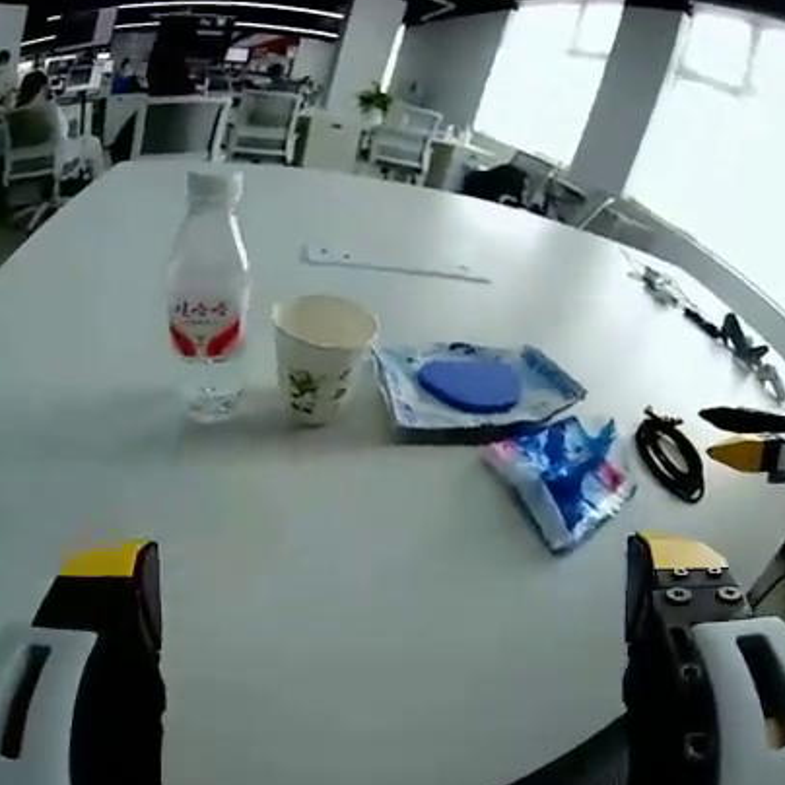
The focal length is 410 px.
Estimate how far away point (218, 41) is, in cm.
219.9
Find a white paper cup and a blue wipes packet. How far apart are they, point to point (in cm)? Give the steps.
White paper cup: pixel (321, 385), depth ≈ 28.1 cm
Blue wipes packet: pixel (566, 469), depth ≈ 29.0 cm
Difference across the image ≈ 19.6 cm
Depth difference = 29.0 − 28.1 = 0.9 cm
Total distance = √(difference across the image² + depth difference²) = √(19.6² + 0.9²) = 19.6 cm
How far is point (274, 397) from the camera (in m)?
0.33
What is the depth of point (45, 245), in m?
0.43
